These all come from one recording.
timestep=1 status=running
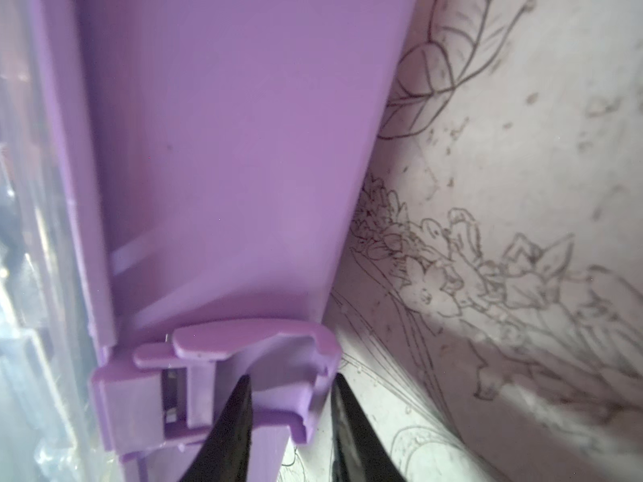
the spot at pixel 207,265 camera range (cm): 7.0
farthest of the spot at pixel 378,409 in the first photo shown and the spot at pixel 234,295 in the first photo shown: spot at pixel 378,409 in the first photo shown
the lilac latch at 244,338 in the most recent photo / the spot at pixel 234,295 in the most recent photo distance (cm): 1.2
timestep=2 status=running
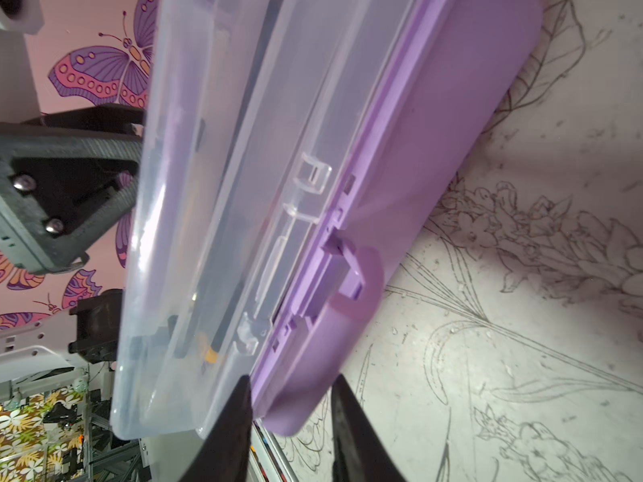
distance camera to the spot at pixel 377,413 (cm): 19.3
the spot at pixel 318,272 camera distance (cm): 9.3
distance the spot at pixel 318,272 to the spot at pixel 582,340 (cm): 11.7
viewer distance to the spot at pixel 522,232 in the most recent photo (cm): 14.0
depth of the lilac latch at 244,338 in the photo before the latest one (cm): 7.6
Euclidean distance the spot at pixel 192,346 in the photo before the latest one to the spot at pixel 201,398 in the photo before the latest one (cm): 1.9
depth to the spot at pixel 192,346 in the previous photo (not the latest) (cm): 6.9
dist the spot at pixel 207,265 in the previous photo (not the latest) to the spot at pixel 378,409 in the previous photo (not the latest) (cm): 9.3
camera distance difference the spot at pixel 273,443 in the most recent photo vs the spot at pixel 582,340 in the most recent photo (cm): 15.0
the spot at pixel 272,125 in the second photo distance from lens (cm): 7.6
